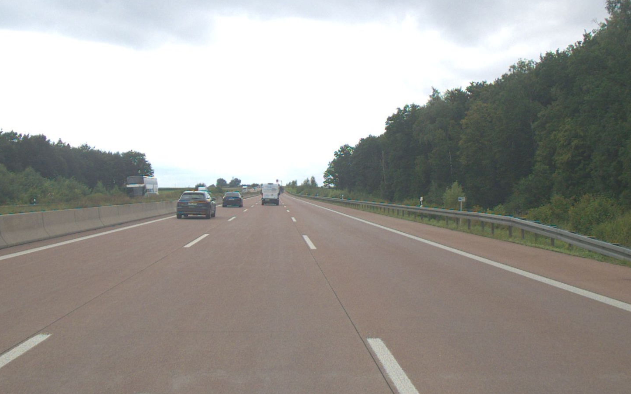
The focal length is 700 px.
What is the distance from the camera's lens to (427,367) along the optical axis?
6.30 metres

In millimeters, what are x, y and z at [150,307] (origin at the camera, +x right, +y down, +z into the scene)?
(-2185, 1396, 9313)

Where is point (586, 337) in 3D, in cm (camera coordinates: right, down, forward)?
(290, 144, 759)

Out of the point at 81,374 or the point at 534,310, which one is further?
the point at 534,310

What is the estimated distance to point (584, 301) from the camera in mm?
10218

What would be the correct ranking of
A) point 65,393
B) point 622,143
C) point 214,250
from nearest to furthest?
point 65,393
point 214,250
point 622,143

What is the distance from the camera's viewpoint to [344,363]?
21.1 ft

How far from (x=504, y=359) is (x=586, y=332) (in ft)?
6.21

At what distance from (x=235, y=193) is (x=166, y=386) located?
2394 inches

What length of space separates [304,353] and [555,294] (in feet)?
18.5

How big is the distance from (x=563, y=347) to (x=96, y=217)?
23.9 m

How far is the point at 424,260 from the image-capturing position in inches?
639

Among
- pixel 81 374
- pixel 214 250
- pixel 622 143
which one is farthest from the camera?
pixel 622 143

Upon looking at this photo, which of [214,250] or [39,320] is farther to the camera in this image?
[214,250]

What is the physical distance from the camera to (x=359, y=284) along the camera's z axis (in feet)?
39.3

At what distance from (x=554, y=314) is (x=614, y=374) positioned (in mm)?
3013

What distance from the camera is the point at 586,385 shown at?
575 cm

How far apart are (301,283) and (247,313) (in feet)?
9.79

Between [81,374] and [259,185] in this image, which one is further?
[259,185]

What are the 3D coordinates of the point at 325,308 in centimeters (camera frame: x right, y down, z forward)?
(14, 142, 937)

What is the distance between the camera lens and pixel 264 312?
9.07m

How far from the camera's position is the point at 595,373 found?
6.12 m

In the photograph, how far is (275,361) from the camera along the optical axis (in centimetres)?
644
